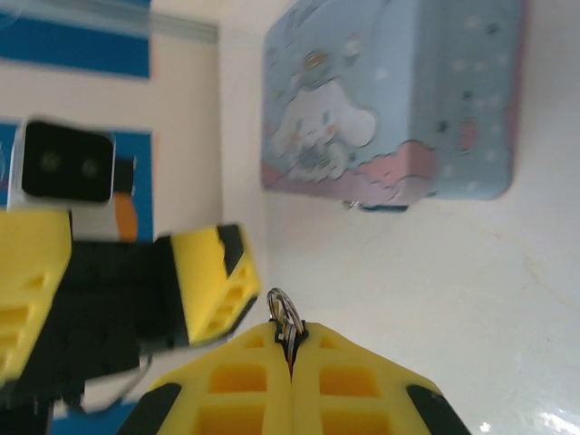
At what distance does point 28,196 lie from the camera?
0.17m

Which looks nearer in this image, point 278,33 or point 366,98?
point 366,98

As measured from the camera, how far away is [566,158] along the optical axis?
159 millimetres

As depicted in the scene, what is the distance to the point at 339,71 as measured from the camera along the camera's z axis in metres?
0.19

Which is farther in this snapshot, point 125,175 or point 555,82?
point 125,175

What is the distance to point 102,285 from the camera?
0.565 ft

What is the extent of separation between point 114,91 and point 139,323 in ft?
2.22

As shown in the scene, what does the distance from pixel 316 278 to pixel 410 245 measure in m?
0.14

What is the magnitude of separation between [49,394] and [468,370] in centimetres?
21.2

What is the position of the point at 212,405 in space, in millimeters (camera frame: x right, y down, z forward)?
(-13, 31, 59)

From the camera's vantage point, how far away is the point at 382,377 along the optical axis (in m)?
0.07

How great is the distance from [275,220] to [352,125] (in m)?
0.29

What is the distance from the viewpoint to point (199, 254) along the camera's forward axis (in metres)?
0.17

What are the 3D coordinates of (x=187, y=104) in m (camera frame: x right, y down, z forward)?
(-0.219, -0.244, 0.768)

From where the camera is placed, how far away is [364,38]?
0.557 ft

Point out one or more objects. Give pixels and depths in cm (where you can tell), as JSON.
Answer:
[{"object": "padlock", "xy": [376, 207]}, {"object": "light blue cartoon tin", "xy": [390, 108], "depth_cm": 15.6}, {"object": "key", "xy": [286, 328], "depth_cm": 8.5}]

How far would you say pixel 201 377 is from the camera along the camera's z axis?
66 millimetres

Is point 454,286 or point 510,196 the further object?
point 454,286
